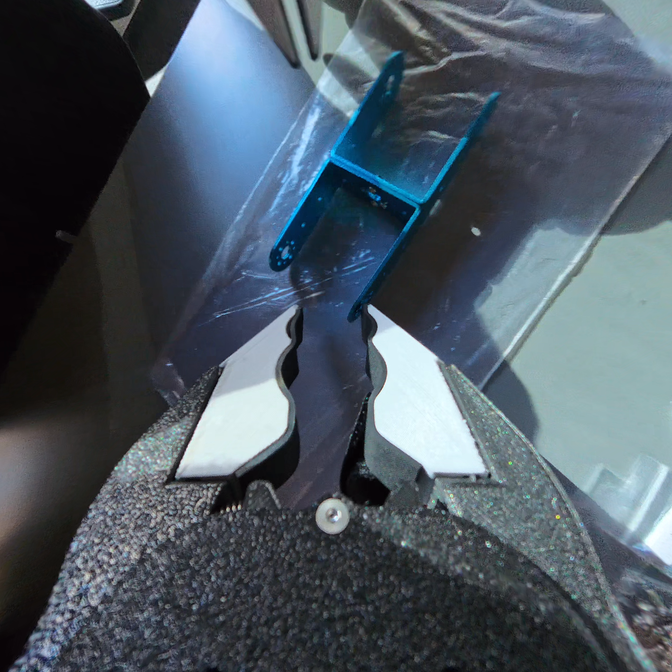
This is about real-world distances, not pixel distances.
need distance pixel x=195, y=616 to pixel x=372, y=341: 82 millimetres
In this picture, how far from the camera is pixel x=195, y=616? 41 millimetres
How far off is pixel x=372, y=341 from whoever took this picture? 105 millimetres
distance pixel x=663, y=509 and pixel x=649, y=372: 63 millimetres
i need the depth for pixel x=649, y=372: 133 millimetres
